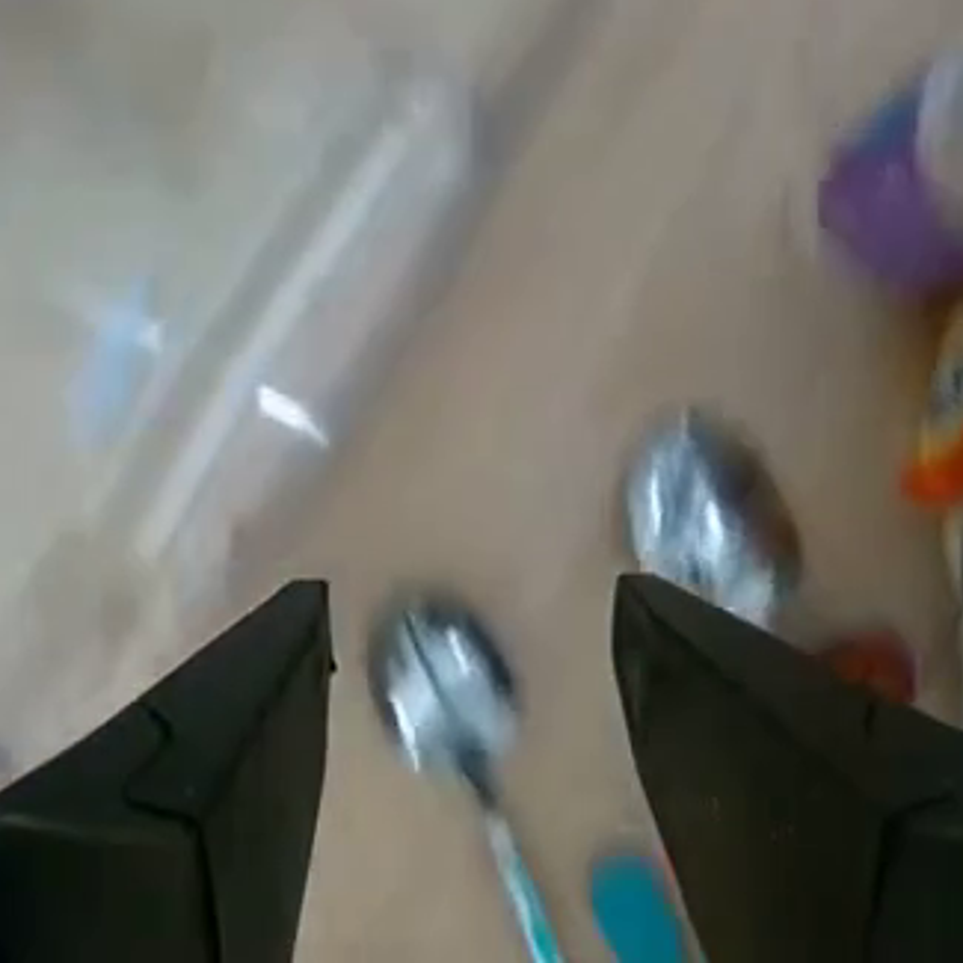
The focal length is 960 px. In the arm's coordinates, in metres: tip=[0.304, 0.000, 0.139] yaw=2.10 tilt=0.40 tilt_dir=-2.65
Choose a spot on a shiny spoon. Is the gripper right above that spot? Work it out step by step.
Shiny spoon: pixel (448, 694)
Where the gripper would land: (407, 537)
Offset right in the picture ≈ 0.011 m
Offset up in the picture ≈ -0.041 m
Picture right, in the arm's axes = (cos(yaw), sin(yaw)) = (cos(2.10), sin(2.10)) = (-0.505, 0.863)
Picture up, in the arm's axes = (-sin(yaw), cos(yaw)) = (-0.863, -0.505)
Move = offset right × picture right + offset up × picture up = 0.011 × (-0.505, 0.863) + (-0.041) × (-0.863, -0.505) = (0.030, 0.030) m
New position = tip + move = (0.304, 0.000) + (0.030, 0.030) = (0.334, 0.030) m
Length of the move = √(0.030² + 0.030²) = 0.042 m
Lined up (within 0.02 m)? 0.042 ≥ 0.02, so no
